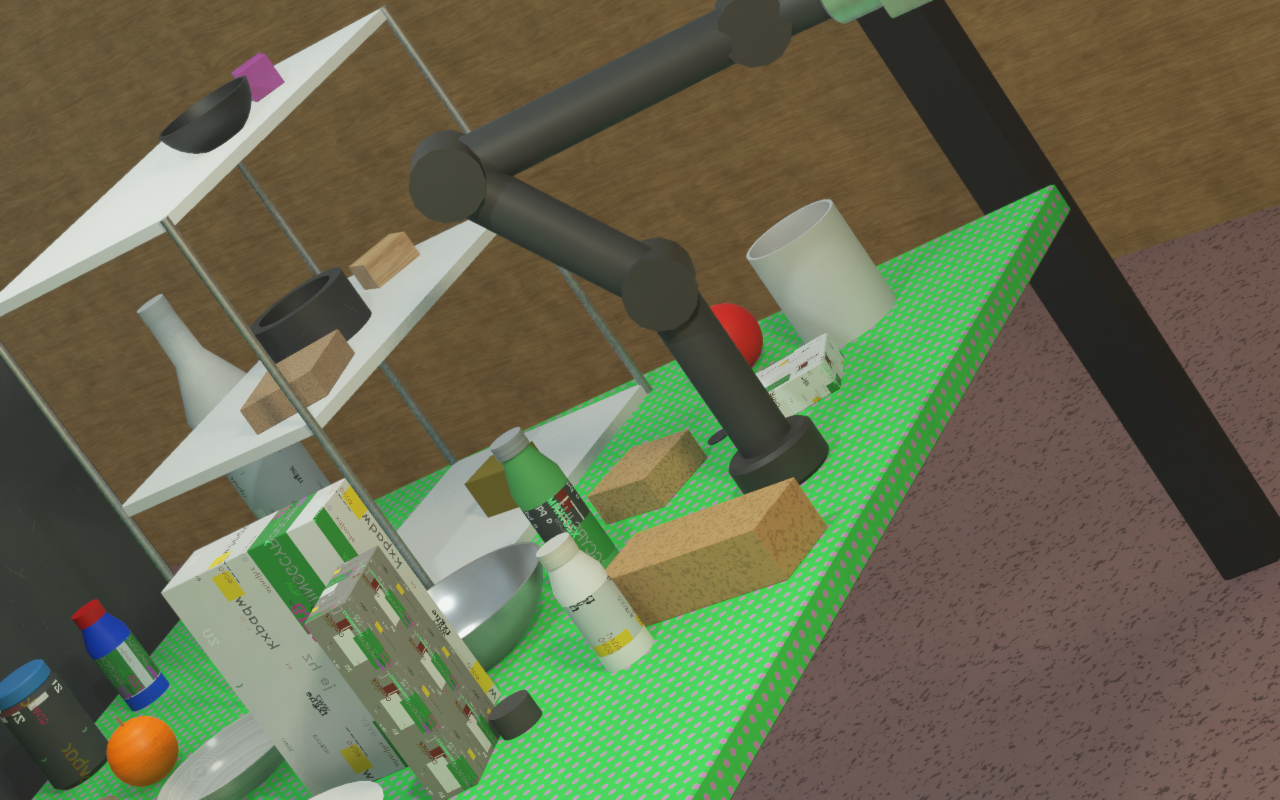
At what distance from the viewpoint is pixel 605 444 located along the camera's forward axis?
3.470 meters

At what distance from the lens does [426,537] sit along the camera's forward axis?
11.562 ft

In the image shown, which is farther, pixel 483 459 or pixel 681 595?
pixel 483 459

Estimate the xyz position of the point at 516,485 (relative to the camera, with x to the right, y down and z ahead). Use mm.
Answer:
(-100, 69, 3111)

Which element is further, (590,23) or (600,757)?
(590,23)

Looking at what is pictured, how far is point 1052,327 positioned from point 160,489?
9.449 feet

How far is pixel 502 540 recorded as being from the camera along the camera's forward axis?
3369mm

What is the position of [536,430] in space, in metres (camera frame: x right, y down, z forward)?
(-0.097, 0.029, 3.615)

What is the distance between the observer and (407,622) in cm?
291.4

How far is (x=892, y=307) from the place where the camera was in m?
3.310

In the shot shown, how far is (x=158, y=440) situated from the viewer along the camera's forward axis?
7.850 metres

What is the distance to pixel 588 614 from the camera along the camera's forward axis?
290.7 cm

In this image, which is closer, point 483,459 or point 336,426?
point 483,459

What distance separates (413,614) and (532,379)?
13.633 ft

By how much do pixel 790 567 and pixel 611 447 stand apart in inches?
23.68

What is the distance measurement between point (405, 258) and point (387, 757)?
0.632m

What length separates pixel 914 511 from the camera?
18.536 ft
